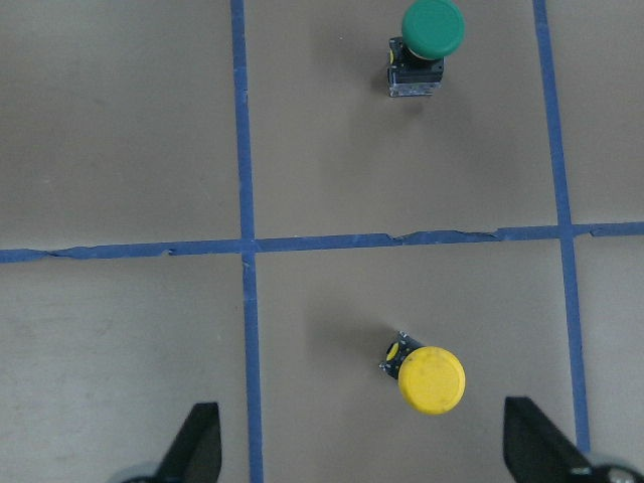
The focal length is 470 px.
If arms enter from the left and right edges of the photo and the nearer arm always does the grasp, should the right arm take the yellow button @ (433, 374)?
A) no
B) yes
B

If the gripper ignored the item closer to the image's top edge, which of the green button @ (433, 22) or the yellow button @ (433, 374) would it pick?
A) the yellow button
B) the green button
A

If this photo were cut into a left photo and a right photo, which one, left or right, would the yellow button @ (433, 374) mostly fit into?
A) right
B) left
A

